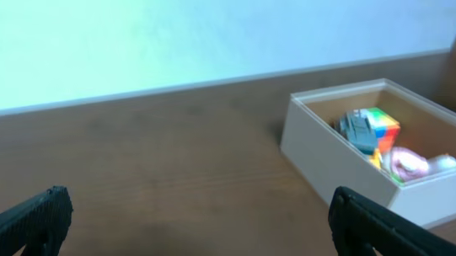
the multicoloured puzzle cube L/R = right
the multicoloured puzzle cube distance to camera = 42.9cm
